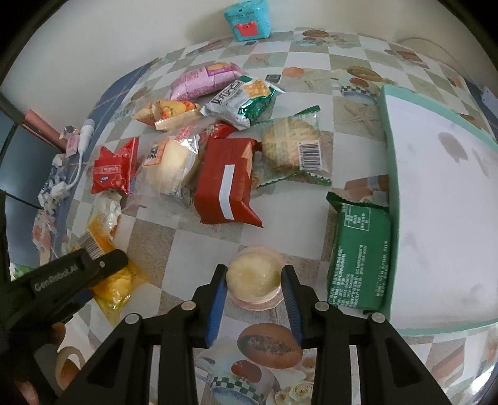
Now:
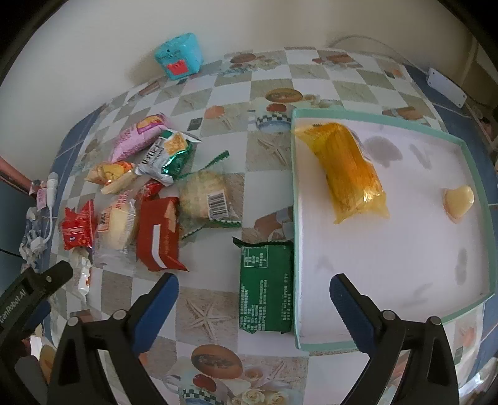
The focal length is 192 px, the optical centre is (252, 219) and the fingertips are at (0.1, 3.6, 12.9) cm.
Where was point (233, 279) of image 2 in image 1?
[315, 244]
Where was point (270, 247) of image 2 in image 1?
[372, 209]
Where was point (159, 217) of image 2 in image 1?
[234, 156]
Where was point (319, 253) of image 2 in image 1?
[407, 229]
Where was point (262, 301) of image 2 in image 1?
[359, 270]
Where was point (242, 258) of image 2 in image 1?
[341, 217]
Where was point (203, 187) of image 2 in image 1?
[293, 133]
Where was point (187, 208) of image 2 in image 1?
[272, 152]
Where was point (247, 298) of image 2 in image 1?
[343, 264]
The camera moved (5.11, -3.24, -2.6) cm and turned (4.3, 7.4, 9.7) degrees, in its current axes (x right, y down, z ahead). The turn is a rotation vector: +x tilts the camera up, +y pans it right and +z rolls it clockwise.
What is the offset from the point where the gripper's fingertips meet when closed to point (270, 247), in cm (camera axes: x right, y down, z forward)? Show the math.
Match in image 1: (372, 209)
Lens distortion: too large to triangulate
Depth by eye ≈ 14.9 cm
Right of the camera = (x − centre x) × depth ÷ focal length = (270 − 252) × 14.9 ÷ 192 = 1.4 cm
Down from the camera = (y − centre y) × depth ÷ focal length = (247 − 219) × 14.9 ÷ 192 = 2.2 cm
Offset = (right, down, depth) − fingertips = (1.4, 2.2, 14.9) − (0.1, 3.6, 12.9) = (1.3, -1.4, 2.0) cm
Between the fingers? no
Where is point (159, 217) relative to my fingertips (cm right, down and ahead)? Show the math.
Match in image 1: (234, 156)
Lens distortion: too large to triangulate
Depth by eye ≈ 17.5 cm
Right of the camera ≈ -9.2 cm
Down from the camera ≈ -0.2 cm
Offset = (right, down, depth) − fingertips = (-9.2, -0.2, 17.5) − (0.1, 3.6, 12.9) = (-9.3, -3.8, 4.6) cm
Between the fingers? no
